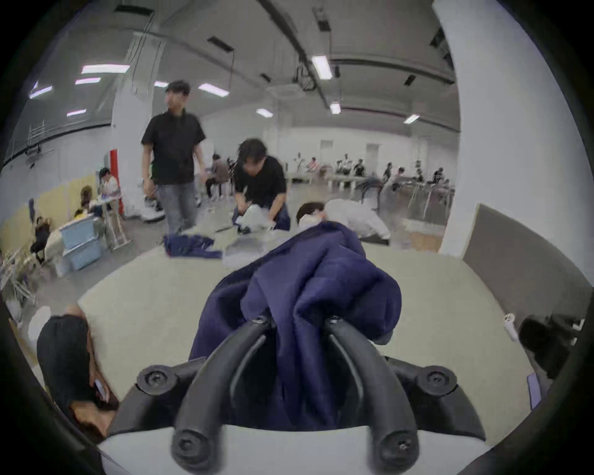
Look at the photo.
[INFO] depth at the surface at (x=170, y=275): 66cm
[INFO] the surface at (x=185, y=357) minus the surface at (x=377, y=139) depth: -648cm
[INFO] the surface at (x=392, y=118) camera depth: 615cm
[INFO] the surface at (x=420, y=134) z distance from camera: 601cm
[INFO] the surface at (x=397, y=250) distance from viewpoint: 95cm
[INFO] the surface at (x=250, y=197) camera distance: 144cm
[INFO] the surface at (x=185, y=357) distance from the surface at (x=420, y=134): 981cm
